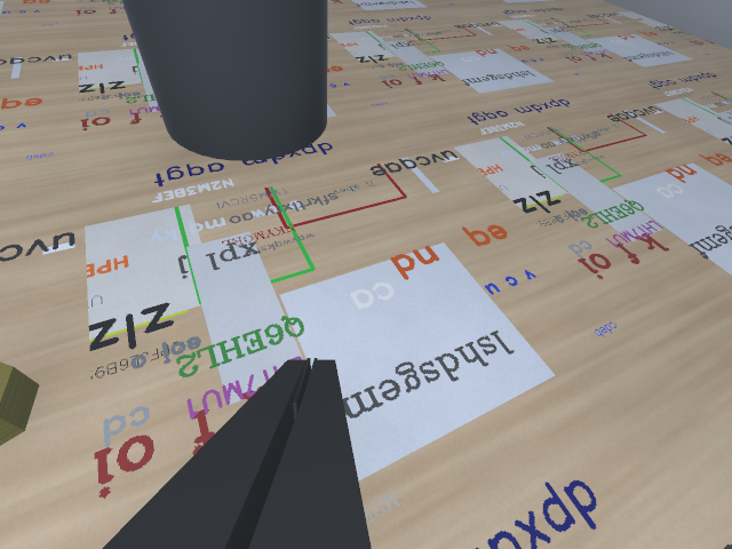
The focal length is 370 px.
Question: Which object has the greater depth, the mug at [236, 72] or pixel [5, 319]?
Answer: The mug at [236, 72].

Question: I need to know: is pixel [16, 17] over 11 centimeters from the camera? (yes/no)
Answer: Yes.

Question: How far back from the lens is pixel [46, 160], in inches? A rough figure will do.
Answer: ~6 inches.

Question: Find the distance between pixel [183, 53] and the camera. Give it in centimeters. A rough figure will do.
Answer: ~13 centimeters.

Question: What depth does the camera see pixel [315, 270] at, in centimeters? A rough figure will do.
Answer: ~12 centimeters.

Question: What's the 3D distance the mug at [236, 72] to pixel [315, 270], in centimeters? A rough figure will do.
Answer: ~8 centimeters.

